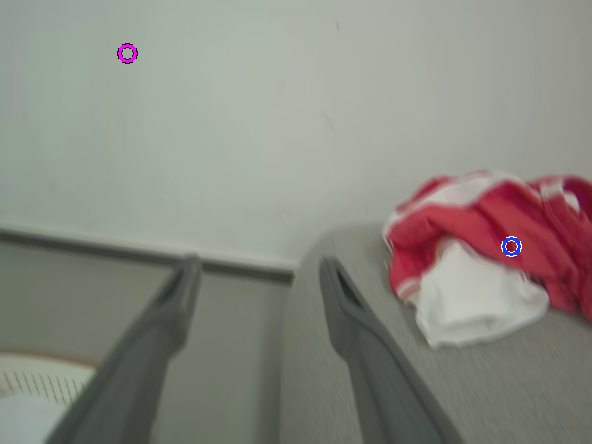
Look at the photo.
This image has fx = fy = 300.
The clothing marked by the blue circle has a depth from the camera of 0.310 m.
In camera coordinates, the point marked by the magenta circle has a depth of 0.564 m.
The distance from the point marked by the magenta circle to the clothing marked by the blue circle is 0.693 m.
